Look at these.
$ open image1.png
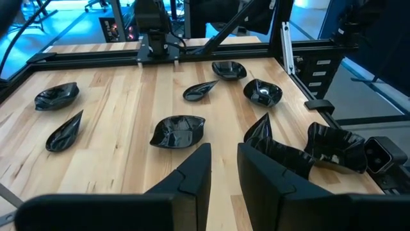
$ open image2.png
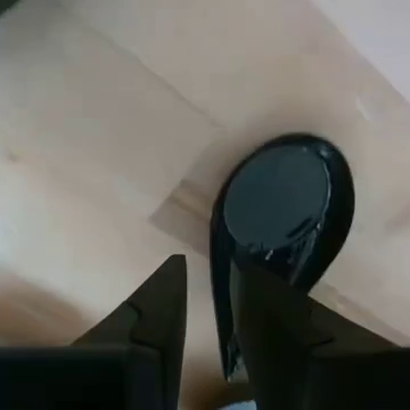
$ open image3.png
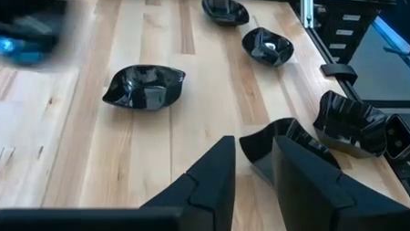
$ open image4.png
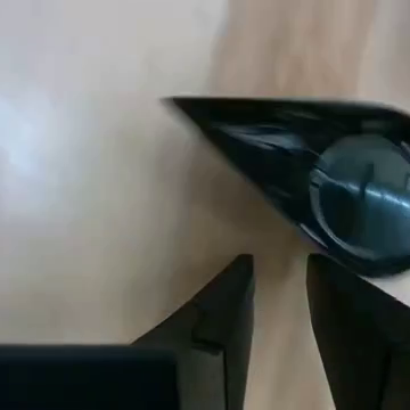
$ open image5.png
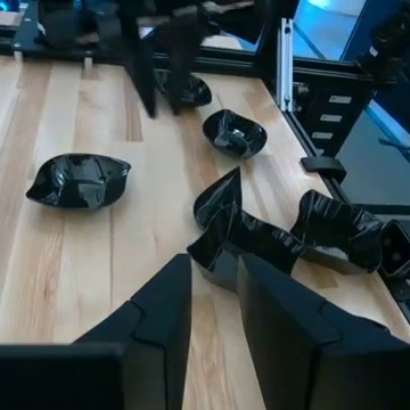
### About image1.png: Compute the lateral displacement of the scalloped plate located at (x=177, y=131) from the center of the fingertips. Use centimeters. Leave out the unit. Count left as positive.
6.2

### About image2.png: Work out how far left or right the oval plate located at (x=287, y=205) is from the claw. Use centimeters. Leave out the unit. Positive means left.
-2.8

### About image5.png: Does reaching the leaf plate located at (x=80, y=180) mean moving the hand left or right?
left

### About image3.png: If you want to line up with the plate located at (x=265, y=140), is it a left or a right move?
right

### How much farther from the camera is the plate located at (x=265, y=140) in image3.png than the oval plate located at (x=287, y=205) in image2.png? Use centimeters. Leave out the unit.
22.1

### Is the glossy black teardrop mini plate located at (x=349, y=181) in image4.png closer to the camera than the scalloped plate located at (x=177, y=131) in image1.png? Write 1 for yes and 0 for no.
1

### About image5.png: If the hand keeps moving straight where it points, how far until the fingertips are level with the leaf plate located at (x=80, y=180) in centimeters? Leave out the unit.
25.9

